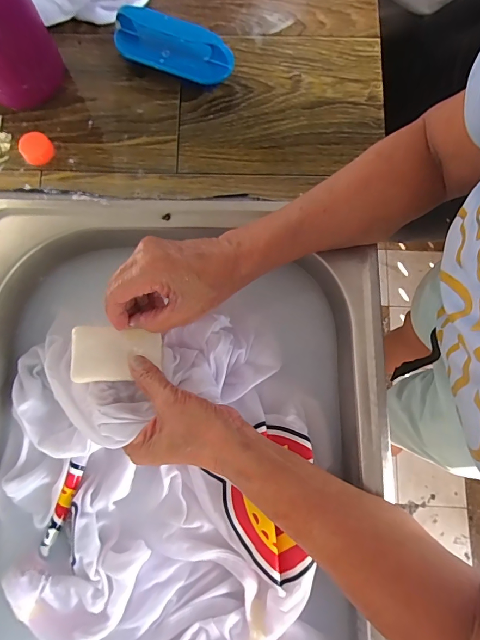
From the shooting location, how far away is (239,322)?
0.389m

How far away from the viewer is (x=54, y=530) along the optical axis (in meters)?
0.346

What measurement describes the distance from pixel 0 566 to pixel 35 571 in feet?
0.123

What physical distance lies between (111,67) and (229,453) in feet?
1.389

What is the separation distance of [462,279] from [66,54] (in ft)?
1.507

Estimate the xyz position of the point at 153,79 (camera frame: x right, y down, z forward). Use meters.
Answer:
(-0.094, -0.262, 0.398)

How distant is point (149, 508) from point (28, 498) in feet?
0.382

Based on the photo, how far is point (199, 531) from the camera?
342 millimetres

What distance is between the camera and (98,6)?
15.69 inches

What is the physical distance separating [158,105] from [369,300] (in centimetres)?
30.3

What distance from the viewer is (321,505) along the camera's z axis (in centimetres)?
27.5

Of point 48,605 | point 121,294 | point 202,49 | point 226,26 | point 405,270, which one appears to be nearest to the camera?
point 121,294

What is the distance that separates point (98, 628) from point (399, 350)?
71.1 centimetres

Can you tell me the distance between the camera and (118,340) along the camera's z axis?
331mm

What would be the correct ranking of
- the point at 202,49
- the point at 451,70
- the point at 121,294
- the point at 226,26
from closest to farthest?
the point at 121,294 < the point at 202,49 < the point at 226,26 < the point at 451,70

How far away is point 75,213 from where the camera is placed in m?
0.368

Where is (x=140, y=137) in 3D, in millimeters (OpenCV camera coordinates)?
(-105, -192, 386)

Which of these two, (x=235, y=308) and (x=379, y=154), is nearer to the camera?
(x=379, y=154)

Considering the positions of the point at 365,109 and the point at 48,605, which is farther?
the point at 365,109

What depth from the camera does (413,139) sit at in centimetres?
30.7

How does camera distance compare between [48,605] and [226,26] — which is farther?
[226,26]

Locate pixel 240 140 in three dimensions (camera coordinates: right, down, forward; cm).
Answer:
(0.0, -18.9, 38.6)

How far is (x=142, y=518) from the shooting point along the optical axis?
0.349 meters
